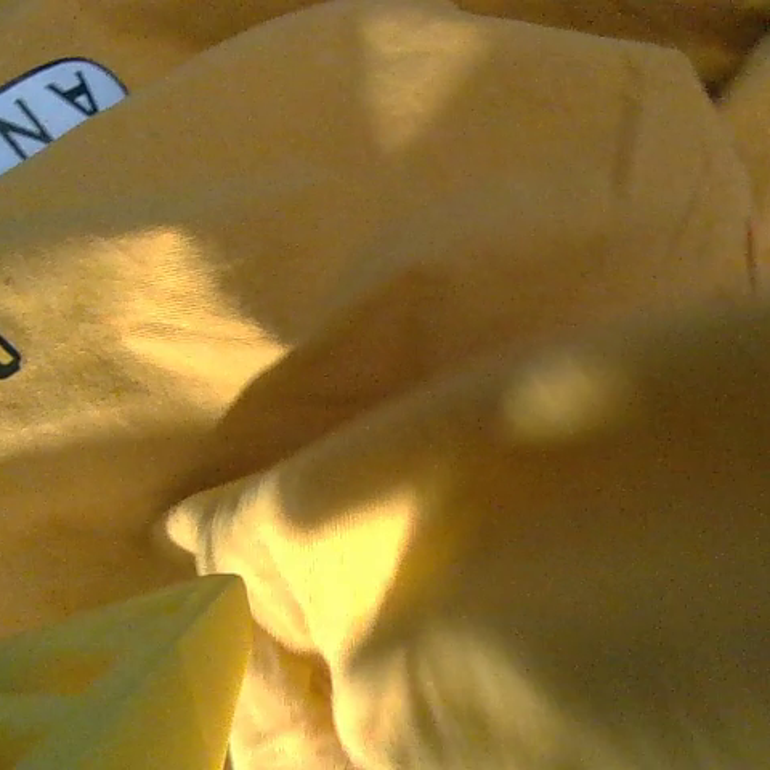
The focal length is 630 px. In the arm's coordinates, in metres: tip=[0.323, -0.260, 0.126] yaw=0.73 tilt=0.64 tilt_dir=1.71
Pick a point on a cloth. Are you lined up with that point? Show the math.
Cloth: pixel (225, 231)
Spot straight below the gripper: (388, 576)
Error right in the picture ≈ -0.028 m
Error up in the picture ≈ 0.066 m
Picture right, in the arm's axes = (cos(yaw), sin(yaw)) = (cos(0.73), sin(0.73)) = (0.745, 0.667)
Picture up, in the arm's axes = (-sin(yaw), cos(yaw)) = (-0.667, 0.745)
Move = error right × picture right + error up × picture up = -0.028 × (0.745, 0.667) + 0.066 × (-0.667, 0.745) = (-0.065, 0.030) m
New position = tip + move = (0.323, -0.260) + (-0.065, 0.030) = (0.258, -0.230) m
Length of the move = √((-0.065)² + 0.030²) = 0.072 m
Lined up (within 0.02 m)? 0.072 ≥ 0.02, so no
